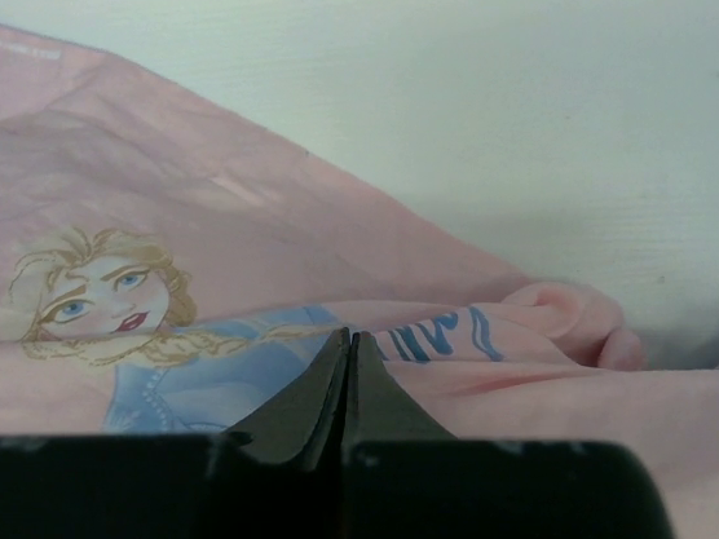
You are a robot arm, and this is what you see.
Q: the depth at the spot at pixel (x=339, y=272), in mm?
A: 282
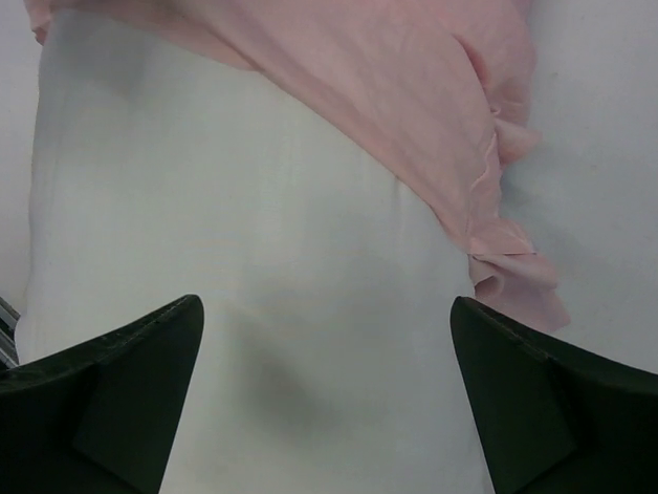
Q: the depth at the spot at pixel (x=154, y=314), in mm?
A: 121
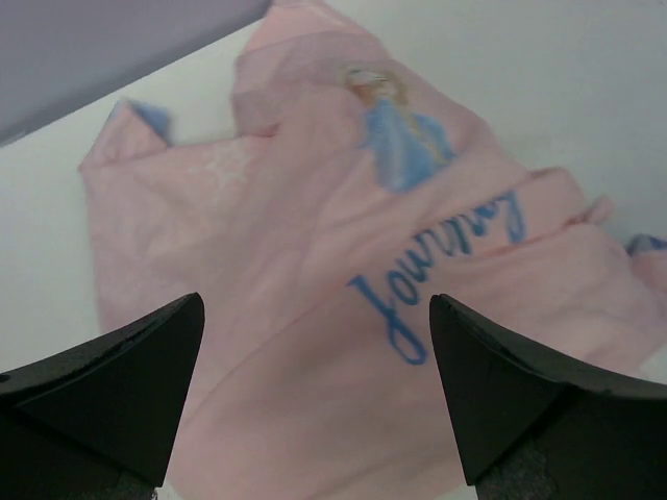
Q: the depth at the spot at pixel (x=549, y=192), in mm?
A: 268
